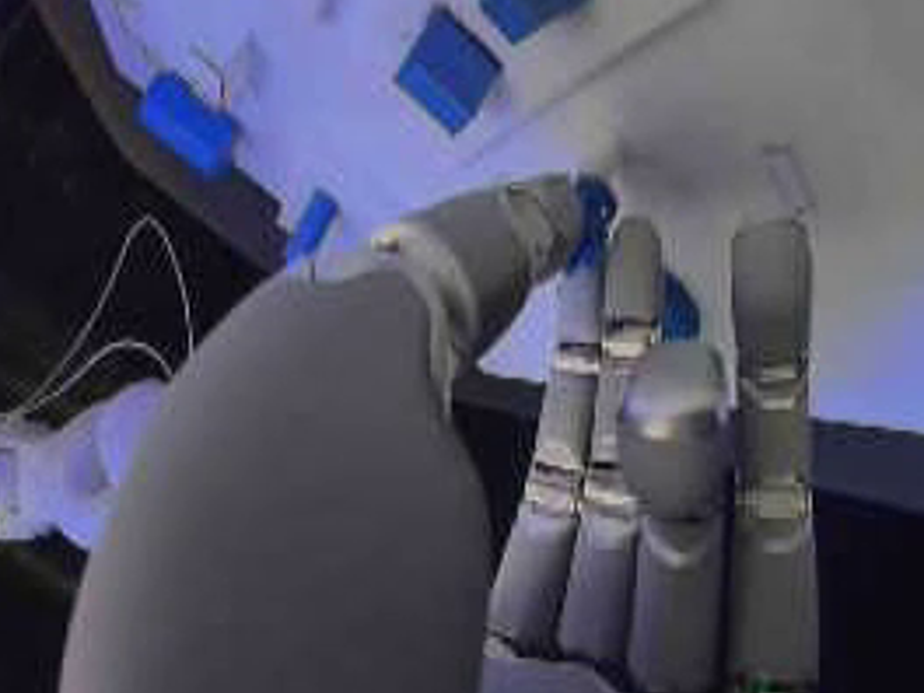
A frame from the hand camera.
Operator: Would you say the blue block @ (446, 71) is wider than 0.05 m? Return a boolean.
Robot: False
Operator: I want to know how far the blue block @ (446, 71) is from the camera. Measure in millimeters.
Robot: 107 mm.
